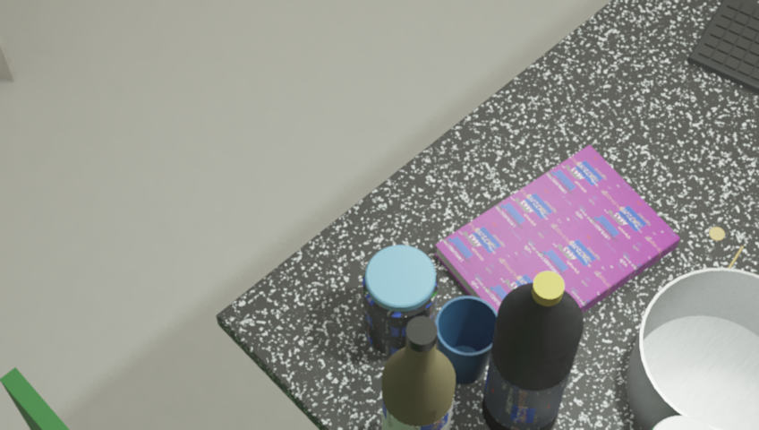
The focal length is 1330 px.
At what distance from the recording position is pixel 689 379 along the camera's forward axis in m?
1.558

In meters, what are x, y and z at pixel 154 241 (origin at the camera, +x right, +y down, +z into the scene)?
(-0.439, 0.052, 2.590)

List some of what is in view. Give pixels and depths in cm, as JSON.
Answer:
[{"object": "bottle", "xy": [532, 355], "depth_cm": 131.9}, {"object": "book", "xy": [560, 236], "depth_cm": 163.1}]

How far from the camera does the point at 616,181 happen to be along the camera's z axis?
5.483 ft

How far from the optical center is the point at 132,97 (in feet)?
9.071

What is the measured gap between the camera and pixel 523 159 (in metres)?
1.718

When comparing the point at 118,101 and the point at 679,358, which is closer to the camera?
the point at 679,358

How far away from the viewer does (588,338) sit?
1.589 meters

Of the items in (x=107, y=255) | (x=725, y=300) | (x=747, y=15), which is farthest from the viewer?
(x=107, y=255)

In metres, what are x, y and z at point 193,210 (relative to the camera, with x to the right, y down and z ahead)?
(-0.367, -0.008, 2.625)

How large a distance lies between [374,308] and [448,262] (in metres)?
0.173

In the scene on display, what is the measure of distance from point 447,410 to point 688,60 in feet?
2.228

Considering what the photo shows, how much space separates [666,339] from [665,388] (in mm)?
63

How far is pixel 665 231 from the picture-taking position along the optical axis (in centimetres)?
163.5

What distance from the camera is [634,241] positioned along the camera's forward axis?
1.628 meters

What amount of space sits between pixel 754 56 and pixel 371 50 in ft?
3.856

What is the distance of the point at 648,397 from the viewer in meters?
1.465

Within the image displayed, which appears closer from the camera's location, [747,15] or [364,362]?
[364,362]
